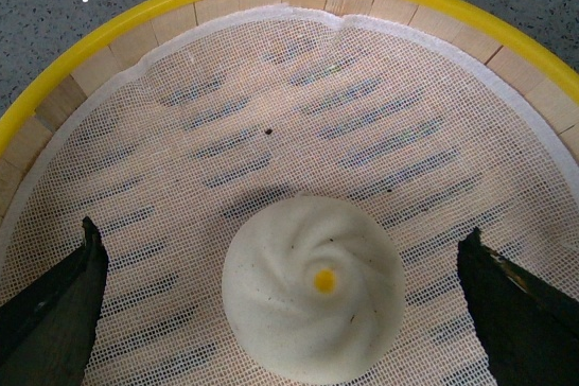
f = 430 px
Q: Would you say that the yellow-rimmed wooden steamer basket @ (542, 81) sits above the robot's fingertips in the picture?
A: Yes
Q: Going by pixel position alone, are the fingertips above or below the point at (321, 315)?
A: Above
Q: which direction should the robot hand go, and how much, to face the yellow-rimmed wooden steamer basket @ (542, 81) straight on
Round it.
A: 9 cm right, then 2 cm up
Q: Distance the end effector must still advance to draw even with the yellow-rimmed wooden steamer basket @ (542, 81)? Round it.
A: Roughly 6 cm
